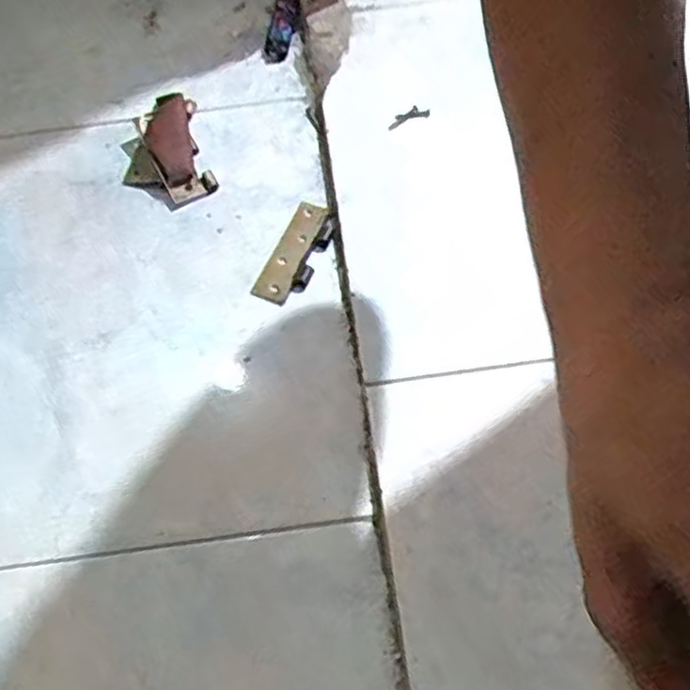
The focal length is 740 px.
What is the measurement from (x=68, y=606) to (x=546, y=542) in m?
0.32

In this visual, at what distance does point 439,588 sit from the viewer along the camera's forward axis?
1.556 feet

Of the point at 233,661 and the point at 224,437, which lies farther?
the point at 224,437

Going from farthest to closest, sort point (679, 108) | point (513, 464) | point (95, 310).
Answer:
1. point (95, 310)
2. point (513, 464)
3. point (679, 108)

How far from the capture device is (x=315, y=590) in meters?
0.49

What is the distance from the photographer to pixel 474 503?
0.50 m

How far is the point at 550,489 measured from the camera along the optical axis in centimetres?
49.7

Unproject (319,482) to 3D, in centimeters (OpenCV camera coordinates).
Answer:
(-1.8, 9.8, 52.2)

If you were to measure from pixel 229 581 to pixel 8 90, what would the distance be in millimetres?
555

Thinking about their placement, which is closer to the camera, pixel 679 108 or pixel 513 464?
pixel 679 108

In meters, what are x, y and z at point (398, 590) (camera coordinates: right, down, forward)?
(0.034, 0.158, 0.473)

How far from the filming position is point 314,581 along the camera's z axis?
492 millimetres

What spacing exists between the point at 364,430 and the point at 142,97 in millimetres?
387

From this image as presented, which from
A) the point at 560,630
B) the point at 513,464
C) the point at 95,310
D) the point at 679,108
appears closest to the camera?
the point at 679,108

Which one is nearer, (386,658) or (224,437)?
(386,658)

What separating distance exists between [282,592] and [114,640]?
0.368ft

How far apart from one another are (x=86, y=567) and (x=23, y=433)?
11.4cm

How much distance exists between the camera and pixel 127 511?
51.3 centimetres

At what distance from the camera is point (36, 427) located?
54.5 cm

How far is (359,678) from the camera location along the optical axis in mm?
463

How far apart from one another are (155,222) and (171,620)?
33.3 cm

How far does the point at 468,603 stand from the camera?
47.0 cm

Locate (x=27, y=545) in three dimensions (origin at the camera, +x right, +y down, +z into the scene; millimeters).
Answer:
(-219, 139, 508)
